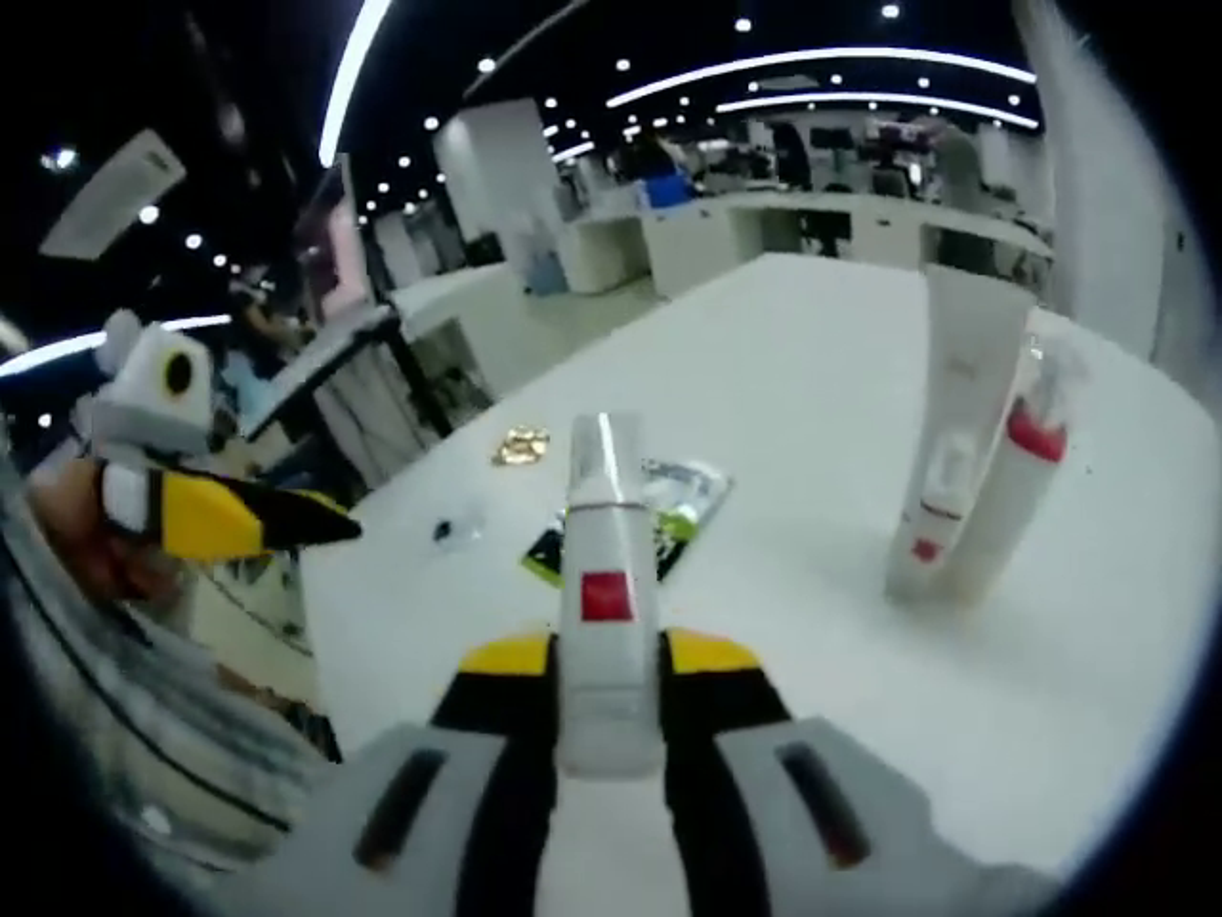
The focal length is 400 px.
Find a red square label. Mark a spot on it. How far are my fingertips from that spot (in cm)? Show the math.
Where the fingertips would meet: pixel (645, 619), depth ≈ 12.8 cm
Red square label: pixel (604, 591), depth ≈ 10.8 cm
Ahead = object depth − fingertip depth = 10.8 − 12.8 = -2.0 cm
Right of the fingertips ≈ -1.3 cm
Down from the fingertips ≈ -1.7 cm
Distance = √(ahead² + right² + down²) = √((-2.0)² + (-1.3)² + (-1.7)²) = 2.9 cm
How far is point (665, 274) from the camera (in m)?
2.88
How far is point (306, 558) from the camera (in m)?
0.39
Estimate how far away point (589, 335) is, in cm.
282.7
